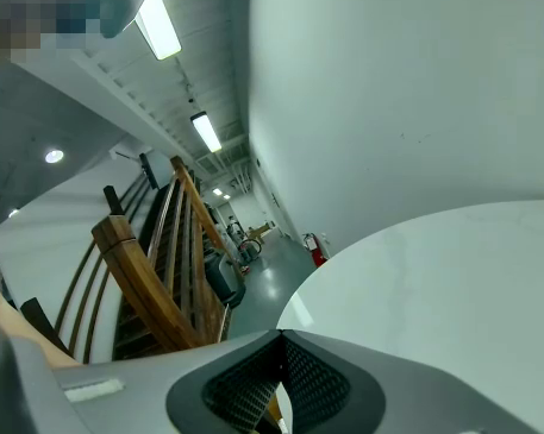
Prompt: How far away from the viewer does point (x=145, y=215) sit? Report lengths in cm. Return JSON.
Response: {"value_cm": 340.1}

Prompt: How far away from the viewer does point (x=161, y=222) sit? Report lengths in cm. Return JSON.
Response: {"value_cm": 134.8}

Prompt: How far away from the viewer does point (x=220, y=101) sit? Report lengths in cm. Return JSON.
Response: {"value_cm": 224.5}

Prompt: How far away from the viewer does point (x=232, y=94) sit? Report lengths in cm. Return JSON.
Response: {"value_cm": 221.1}

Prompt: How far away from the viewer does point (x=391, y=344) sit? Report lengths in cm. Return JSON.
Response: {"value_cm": 13.9}

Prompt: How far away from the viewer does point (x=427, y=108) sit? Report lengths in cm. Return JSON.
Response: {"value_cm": 34.4}

